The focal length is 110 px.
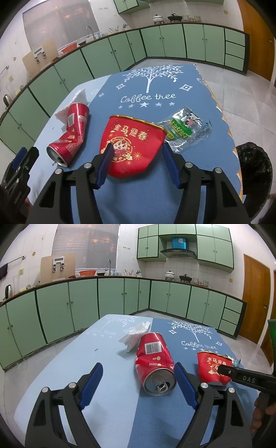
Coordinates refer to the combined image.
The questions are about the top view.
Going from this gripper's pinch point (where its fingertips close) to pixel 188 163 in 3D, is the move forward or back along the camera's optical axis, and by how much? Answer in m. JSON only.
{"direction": "back", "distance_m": 0.056}

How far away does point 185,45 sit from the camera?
56.32 inches

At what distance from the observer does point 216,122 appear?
0.147 metres

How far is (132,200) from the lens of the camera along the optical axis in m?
0.103

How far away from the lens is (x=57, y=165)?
6.33 inches

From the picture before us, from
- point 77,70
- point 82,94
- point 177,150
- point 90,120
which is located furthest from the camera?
point 77,70

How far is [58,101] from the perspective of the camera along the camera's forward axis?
1114 millimetres

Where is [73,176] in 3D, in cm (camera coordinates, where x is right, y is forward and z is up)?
(-4.9, 6.0, -4.4)

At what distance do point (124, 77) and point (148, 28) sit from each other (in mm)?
2063

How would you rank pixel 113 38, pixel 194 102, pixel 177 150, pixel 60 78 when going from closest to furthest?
pixel 177 150, pixel 194 102, pixel 60 78, pixel 113 38

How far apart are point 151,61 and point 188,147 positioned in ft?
7.206

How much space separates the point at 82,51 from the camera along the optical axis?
3.666ft

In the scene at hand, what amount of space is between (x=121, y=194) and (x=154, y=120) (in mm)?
133

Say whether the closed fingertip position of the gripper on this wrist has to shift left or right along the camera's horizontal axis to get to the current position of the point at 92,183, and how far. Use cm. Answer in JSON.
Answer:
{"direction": "left", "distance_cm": 3.2}

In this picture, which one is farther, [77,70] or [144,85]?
[77,70]

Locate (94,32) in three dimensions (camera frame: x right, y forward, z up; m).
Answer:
(-0.876, 1.472, 1.710)

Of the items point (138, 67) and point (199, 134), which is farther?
point (138, 67)

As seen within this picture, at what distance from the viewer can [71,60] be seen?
105.9cm

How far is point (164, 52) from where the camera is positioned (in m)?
1.820

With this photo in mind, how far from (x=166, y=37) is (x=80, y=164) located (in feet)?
7.242

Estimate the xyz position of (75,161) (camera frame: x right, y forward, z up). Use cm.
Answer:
(-11.9, 16.1, -8.3)

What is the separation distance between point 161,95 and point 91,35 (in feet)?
7.056

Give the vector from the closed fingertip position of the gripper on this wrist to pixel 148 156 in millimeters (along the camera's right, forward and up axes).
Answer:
(11, -18, -6)

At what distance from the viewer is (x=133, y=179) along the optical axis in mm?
123

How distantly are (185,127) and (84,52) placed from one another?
1.595 metres

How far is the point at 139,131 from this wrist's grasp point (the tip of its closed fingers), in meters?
0.019
